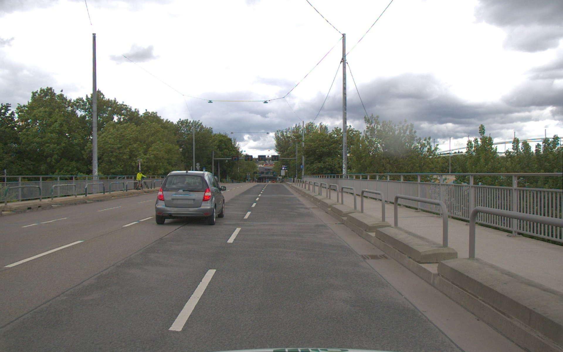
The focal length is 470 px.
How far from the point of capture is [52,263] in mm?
7725

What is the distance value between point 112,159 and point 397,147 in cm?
3894

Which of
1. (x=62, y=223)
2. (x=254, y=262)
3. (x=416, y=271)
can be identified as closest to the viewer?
(x=416, y=271)

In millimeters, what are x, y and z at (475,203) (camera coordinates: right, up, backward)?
(4995, -761, -12511)

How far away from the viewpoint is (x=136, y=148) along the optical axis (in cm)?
6172

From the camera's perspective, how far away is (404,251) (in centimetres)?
845

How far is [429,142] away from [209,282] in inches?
1370

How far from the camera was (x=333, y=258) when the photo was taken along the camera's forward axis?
8654 millimetres

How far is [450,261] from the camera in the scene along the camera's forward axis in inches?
254

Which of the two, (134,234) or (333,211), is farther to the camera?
(333,211)

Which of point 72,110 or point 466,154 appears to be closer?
point 466,154

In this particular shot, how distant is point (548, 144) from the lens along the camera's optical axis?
1465 inches

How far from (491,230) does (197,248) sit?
22.5 feet

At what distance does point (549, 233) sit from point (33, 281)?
8901mm

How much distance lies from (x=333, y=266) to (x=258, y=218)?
336 inches

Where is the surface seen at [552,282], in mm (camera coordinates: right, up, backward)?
(3335, -1299, -5924)

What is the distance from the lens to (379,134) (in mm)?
35465

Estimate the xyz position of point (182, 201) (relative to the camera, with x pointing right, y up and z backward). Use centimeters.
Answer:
(-289, -74, -1319)

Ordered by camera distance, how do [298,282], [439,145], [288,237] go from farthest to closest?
[439,145], [288,237], [298,282]

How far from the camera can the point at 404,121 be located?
127ft

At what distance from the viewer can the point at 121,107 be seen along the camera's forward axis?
7917cm

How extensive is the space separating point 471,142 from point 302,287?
3823 cm
